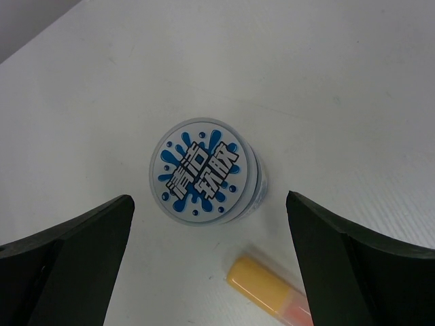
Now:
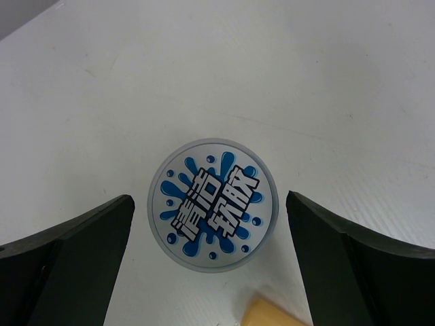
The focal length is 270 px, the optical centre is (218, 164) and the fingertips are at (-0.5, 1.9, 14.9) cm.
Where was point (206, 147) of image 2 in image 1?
[199, 124]
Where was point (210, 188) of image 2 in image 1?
[199, 159]
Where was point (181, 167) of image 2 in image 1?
[178, 139]
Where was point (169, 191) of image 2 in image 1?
[167, 159]
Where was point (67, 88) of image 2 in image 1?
[93, 74]
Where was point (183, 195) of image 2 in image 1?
[177, 163]
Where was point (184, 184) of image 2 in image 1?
[179, 153]
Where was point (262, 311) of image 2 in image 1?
[245, 266]
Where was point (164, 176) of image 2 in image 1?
[164, 146]
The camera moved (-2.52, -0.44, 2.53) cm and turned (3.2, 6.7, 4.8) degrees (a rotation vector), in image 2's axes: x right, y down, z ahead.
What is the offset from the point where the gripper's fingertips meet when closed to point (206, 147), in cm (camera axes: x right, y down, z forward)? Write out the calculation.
Same point in image 1: (199, 124)
Lens distortion: small
With the camera's turn undone = (199, 124) rotated by (-3.2, -6.7, -4.8) degrees = (164, 142)
Disparity in x = 164 − 206 = -42 px
Pixels from centre = 164 − 218 = -54 px
Depth = (focal length × move right − pixels from centre × move ahead) / disparity = (270 × (-2.52) − (-54) × 2.53) / (-42) = (-680.4 − (-136.62)) / (-42) = -543.78 / (-42) = 12.9 cm
Right of the camera = (x − centre x) × depth / focal length = (206 − 218) × 12.9 / 270 = -0.6 cm
Down from the camera = (y − centre y) × depth / focal length = (147 − 164) × 12.9 / 270 = -0.8 cm
From the fingertips = (right, down, depth) − fingertips = (-0.6, -0.8, 12.9) − (-0.5, 1.9, 14.9) = (-0.1, -2.7, -2.0) cm
Would closing now pinch that exact spot? no
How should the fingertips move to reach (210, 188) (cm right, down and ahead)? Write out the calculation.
Same point in image 1: (199, 159)
Lens distortion: small
With the camera's turn undone = (199, 159) rotated by (-3.2, -6.7, -4.8) degrees = (167, 177)
Disparity in x = 167 − 210 = -43 px
Pixels from centre = 167 − 218 = -51 px
Depth = (focal length × move right − pixels from centre × move ahead) / disparity = (270 × (-2.52) − (-51) × 2.53) / (-43) = (-680.4 − (-129.03)) / (-43) = -551.37 / (-43) = 12.8 cm
Right of the camera = (x − centre x) × depth / focal length = (210 − 218) × 12.8 / 270 = -0.4 cm
Down from the camera = (y − centre y) × depth / focal length = (188 − 164) × 12.8 / 270 = 1.1 cm
From the fingertips = (right, down, depth) − fingertips = (-0.4, 1.1, 12.8) − (-0.5, 1.9, 14.9) = (0.1, -0.8, -2.1) cm
Would closing now pinch that exact spot? no
